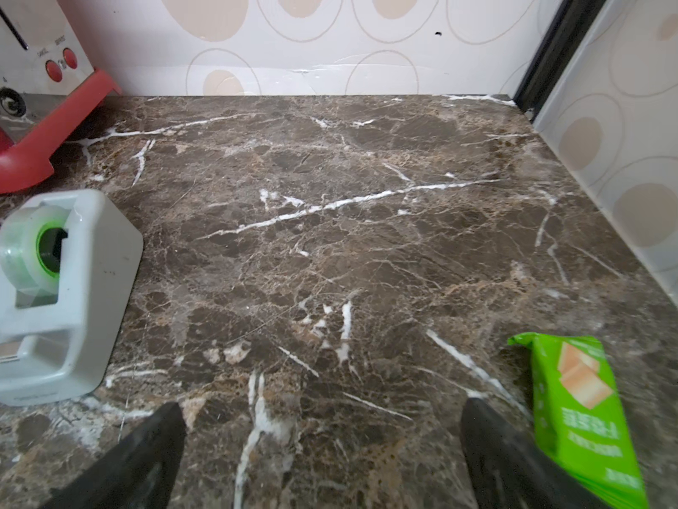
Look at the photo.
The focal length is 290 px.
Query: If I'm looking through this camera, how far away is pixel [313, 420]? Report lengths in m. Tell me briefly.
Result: Somewhere near 0.157 meters.
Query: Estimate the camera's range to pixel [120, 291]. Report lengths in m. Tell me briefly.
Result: It's roughly 0.183 meters from the lens.
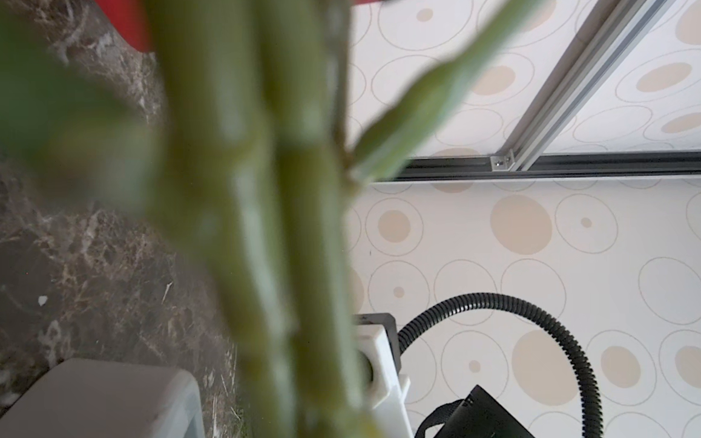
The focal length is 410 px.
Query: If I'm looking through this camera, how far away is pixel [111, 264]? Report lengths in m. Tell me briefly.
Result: Somewhere near 0.174 meters.
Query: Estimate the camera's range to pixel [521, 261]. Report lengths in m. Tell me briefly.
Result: It's roughly 0.736 meters from the lens.
